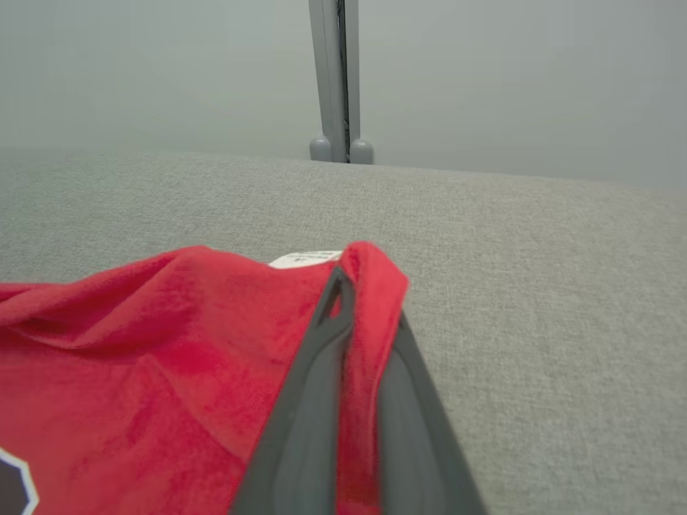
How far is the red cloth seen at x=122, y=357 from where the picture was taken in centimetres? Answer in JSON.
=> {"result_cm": 16}
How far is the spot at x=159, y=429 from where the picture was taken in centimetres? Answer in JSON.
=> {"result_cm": 14}
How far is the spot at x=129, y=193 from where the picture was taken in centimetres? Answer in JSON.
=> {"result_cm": 28}
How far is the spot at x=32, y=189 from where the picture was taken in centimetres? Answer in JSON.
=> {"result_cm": 29}
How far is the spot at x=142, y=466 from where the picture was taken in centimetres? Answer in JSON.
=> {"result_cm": 13}
